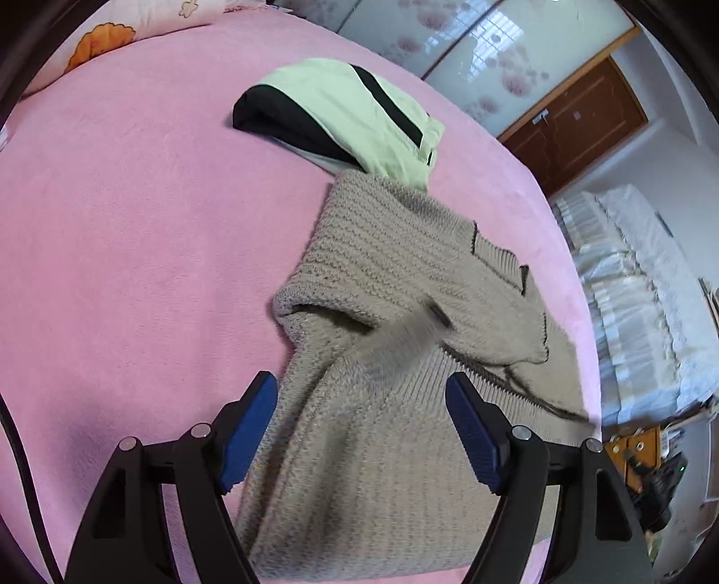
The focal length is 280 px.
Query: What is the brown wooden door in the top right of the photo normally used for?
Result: It is used to close off or give access to a room or a storage space.
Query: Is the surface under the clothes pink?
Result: Yes, it is pink.
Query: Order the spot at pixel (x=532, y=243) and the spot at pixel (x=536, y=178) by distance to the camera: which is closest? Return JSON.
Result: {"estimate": "spot at pixel (x=532, y=243)"}
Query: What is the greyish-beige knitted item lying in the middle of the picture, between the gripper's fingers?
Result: A sweater.
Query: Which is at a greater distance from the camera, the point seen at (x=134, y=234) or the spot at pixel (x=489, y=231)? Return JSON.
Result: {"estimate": "spot at pixel (x=489, y=231)"}
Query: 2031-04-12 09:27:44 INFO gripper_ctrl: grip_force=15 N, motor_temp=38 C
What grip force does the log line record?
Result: The log line records a grip force of 15 N.
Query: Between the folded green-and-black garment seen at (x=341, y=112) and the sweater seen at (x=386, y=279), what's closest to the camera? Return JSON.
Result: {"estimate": "sweater"}
